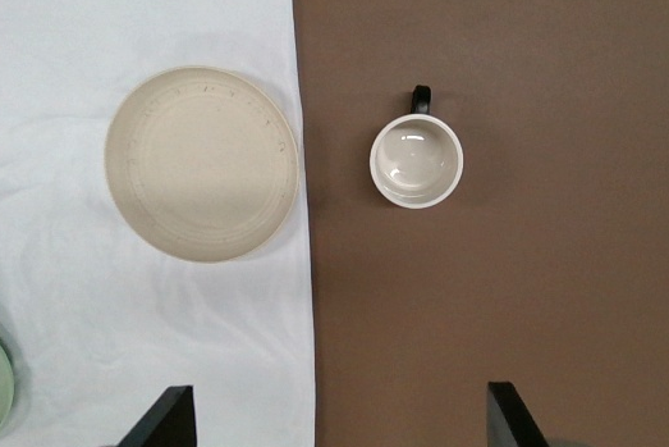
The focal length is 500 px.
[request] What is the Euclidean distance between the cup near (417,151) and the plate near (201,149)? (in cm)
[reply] 25.6 cm
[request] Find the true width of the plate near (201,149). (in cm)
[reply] 22.6 cm
